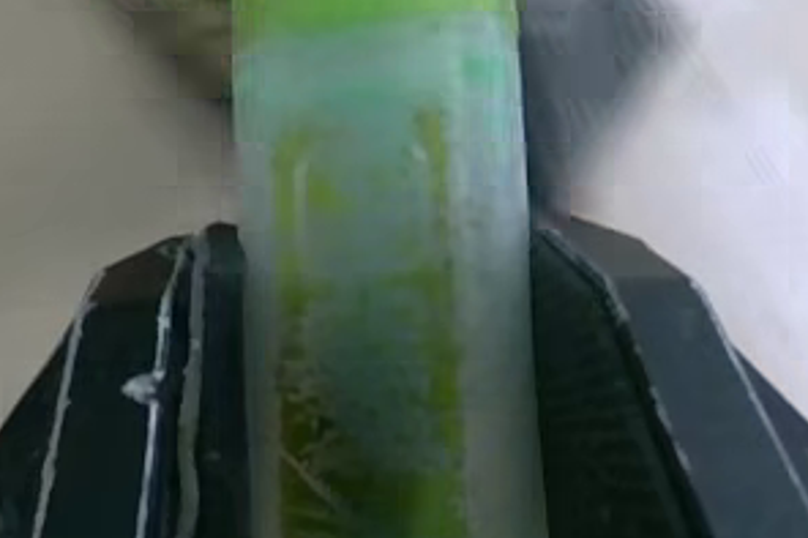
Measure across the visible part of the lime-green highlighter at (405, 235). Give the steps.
Actual size ≈ 2.3 cm
Edges: (246, 244), (527, 229)
Size in the image = √((527 - 246)² + (244 - 229)²) = 281 px
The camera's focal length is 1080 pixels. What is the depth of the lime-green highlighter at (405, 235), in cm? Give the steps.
Distance = focal length · actual size / size in the image = 1080 · 2.3 / 281 = 8.8 cm
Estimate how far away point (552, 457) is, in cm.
8.1
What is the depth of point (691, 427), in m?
0.063
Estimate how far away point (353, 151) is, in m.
0.087
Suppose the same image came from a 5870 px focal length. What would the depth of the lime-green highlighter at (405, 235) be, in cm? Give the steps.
Distance = focal length · actual size / size in the image = 5870 · 2.3 / 281 = 48.0 cm
